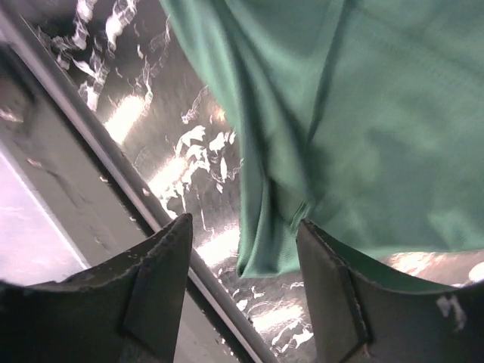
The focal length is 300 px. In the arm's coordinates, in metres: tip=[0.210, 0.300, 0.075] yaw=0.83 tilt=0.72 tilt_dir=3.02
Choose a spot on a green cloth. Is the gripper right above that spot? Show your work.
Green cloth: pixel (350, 98)
Going straight down, the gripper lands at: (282, 189)
Gap right in the picture ≈ 0.038 m
Gap up in the picture ≈ 0.059 m
Picture right, in the arm's axes = (cos(yaw), sin(yaw)) = (cos(0.83), sin(0.83)) = (0.675, 0.738)
Picture up, in the arm's axes = (-sin(yaw), cos(yaw)) = (-0.738, 0.675)
Move = gap right · picture right + gap up · picture up = 0.038 · (0.675, 0.738) + 0.059 · (-0.738, 0.675) = (-0.018, 0.068) m
New position = tip + move = (0.210, 0.300) + (-0.018, 0.068) = (0.192, 0.368) m
Length of the move = √((-0.018)² + 0.068²) = 0.070 m
Lined up (within 0.02 m)? 0.070 ≥ 0.02, so no
